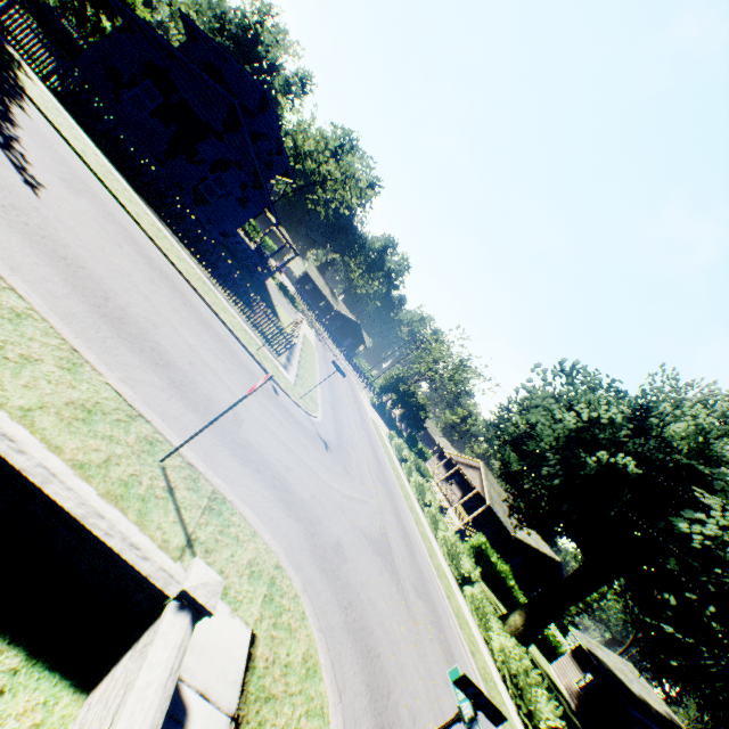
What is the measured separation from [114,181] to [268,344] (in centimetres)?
899

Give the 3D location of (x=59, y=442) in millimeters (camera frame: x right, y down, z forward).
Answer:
(-3850, 986, 4605)

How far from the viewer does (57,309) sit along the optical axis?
255 inches

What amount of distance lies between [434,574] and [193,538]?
15.4m

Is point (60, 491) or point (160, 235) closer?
point (60, 491)

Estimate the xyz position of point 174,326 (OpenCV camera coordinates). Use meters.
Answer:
(-5.39, -1.09, 10.37)

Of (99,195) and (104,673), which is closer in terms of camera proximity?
(104,673)

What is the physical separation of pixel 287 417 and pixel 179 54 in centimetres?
1934

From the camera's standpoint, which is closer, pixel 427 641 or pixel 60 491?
pixel 60 491

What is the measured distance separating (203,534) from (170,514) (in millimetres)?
654

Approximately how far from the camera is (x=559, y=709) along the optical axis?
1457 cm

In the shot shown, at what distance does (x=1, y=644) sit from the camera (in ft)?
9.93

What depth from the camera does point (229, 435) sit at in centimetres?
889

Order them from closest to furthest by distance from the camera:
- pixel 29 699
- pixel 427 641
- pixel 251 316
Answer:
pixel 29 699
pixel 427 641
pixel 251 316

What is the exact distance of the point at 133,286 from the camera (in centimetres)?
976

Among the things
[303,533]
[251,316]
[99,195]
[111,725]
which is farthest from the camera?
[251,316]

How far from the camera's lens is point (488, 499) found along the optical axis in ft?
113

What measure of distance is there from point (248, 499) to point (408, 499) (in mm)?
19204

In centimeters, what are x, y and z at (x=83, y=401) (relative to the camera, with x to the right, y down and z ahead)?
(-416, 55, 540)

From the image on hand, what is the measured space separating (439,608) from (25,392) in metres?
15.5

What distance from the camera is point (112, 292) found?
8539mm

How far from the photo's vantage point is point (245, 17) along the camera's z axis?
3100 inches

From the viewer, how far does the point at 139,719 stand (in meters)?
2.75
